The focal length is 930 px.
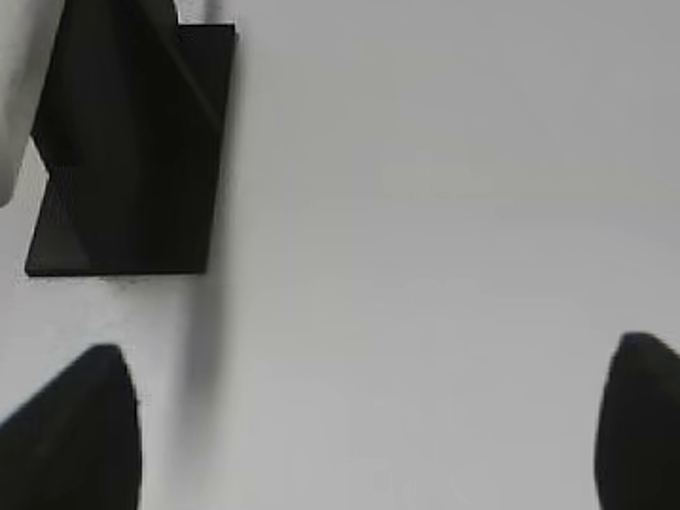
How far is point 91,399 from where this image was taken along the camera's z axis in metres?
0.10

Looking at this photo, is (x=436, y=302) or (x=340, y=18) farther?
(x=340, y=18)

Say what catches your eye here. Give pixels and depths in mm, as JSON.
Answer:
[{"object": "stand", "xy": [131, 120], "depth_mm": 405}]

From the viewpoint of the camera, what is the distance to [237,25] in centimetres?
51.1

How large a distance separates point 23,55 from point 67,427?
0.23 metres

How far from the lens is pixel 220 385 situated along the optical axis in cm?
39.4

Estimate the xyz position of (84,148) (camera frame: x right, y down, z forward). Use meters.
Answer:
(-0.098, -0.041, 0.362)

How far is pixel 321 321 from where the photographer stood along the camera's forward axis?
408mm

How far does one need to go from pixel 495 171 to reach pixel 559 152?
0.04 m

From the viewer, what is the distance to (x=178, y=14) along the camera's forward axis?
1.700ft

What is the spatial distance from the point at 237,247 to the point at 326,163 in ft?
0.20

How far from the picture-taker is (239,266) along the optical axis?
426mm

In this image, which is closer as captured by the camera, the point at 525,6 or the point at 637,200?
the point at 637,200

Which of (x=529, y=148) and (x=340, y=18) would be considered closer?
(x=529, y=148)

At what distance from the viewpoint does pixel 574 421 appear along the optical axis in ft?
1.24

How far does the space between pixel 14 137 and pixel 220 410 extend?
0.15 meters

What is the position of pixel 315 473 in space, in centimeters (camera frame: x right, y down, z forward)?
(-0.9, 8.6, 37.1)

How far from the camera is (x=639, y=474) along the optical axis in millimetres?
105
